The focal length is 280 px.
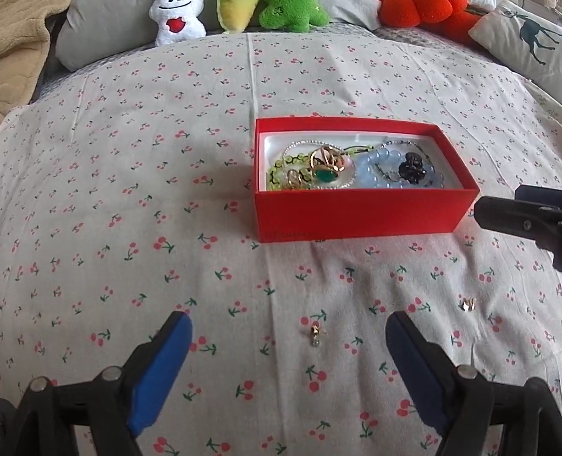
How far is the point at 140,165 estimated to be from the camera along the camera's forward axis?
0.274 m

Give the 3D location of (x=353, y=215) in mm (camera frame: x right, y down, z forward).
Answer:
(53, -9, 200)

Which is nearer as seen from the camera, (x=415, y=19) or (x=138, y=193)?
(x=138, y=193)

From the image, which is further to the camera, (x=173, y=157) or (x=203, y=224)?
(x=173, y=157)

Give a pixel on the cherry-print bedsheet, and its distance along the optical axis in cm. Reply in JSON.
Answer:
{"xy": [116, 210], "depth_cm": 23.4}

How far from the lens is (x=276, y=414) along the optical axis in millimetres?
141

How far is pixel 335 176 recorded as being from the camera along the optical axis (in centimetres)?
20.6

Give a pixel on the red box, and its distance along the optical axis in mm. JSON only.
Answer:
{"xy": [359, 219], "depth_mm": 204}

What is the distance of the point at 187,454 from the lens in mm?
121

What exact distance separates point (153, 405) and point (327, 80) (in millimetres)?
406

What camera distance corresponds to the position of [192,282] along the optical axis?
19.1 centimetres

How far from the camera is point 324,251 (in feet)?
0.703

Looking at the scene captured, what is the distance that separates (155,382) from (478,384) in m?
0.098

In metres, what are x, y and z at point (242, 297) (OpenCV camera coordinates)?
(-0.026, 0.047, 0.187)

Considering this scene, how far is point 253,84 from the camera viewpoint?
360 millimetres

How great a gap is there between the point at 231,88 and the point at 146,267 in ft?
0.915

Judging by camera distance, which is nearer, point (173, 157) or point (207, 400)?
point (207, 400)

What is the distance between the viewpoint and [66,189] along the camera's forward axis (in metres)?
0.262

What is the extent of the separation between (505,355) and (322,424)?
0.485 feet
